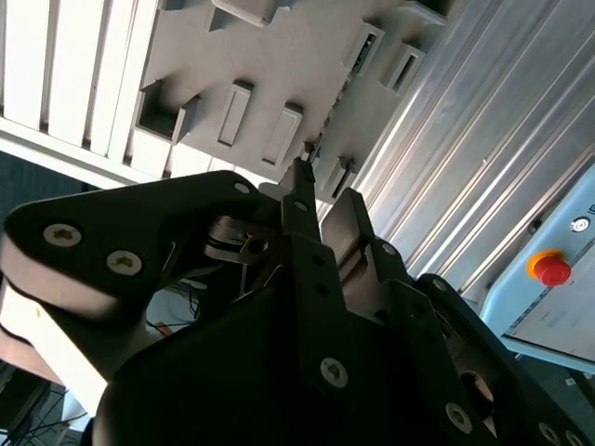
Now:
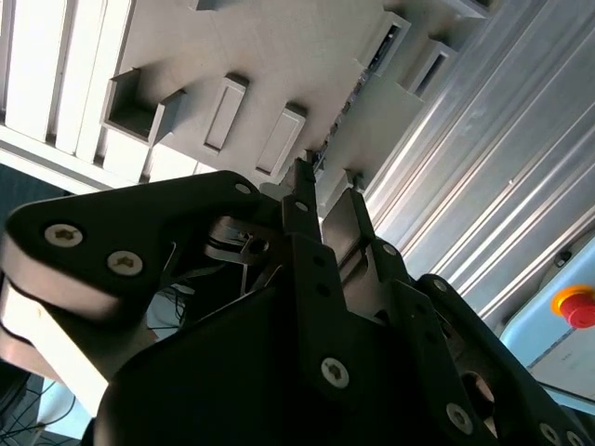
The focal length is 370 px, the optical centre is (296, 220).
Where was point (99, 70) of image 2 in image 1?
[126, 82]
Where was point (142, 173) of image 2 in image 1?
[165, 169]
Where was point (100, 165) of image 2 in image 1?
[129, 164]
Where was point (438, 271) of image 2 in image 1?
[425, 247]
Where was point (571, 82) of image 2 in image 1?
[527, 72]
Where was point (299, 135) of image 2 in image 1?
[298, 129]
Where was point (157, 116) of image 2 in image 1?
[179, 119]
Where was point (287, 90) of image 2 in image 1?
[286, 91]
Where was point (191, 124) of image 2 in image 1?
[206, 125]
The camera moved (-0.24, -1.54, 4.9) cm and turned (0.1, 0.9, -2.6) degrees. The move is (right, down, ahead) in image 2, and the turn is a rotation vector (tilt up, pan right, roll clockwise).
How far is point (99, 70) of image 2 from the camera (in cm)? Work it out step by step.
Match in image 1: (126, 82)
Lens distortion: small
Corrected for the turn = (126, 82) rotated by (-0.1, -0.9, 2.6) degrees = (126, 74)
Disparity in x = 126 - 99 = 27 px
Pixels from centre = 126 - 296 = -170 px
Depth = (focal length × move right - pixels from centre × move ahead) / disparity = (370 × (-0.24) - (-170) × 4.9) / 27 = (-88.8 - (-833)) / 27 = 744.2 / 27 = 27.6 cm
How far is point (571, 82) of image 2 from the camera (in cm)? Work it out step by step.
Match in image 1: (527, 72)
Lens distortion: small
Corrected for the turn = (527, 72) rotated by (-0.1, -0.9, 2.6) degrees = (525, 85)
Disparity in x = 525 - 571 = -46 px
Pixels from centre = 525 - 296 = 229 px
Depth = (focal length × move right - pixels from centre × move ahead) / disparity = (370 × (-0.24) - 229 × 4.9) / (-46) = (-88.8 - 1122.1) / (-46) = -1210.9 / (-46) = 26.3 cm
